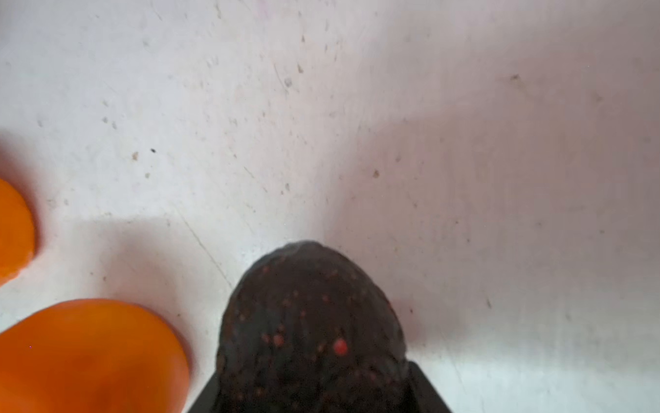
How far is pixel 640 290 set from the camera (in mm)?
114

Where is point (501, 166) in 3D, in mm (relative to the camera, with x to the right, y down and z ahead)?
(59, -13, 115)

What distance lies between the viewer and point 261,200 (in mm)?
134

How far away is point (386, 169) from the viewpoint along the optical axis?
0.122 metres

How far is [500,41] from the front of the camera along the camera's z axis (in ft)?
0.355

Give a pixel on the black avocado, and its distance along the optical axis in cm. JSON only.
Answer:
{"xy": [307, 308], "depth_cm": 7.6}

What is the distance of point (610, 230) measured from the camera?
0.368 feet

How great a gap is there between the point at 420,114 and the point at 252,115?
6.4 cm

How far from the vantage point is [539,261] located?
4.66 inches

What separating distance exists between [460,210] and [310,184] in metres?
0.056

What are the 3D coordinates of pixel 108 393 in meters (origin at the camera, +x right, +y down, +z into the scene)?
(-0.076, 0.059, 0.111)

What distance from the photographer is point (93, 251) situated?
156 millimetres

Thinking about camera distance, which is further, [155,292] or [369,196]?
[155,292]

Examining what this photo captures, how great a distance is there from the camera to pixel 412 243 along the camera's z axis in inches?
4.96

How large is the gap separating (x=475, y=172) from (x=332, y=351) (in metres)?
0.079

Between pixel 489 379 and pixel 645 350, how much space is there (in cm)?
5.0

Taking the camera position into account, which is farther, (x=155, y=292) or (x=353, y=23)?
(x=155, y=292)

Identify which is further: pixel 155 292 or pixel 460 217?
pixel 155 292
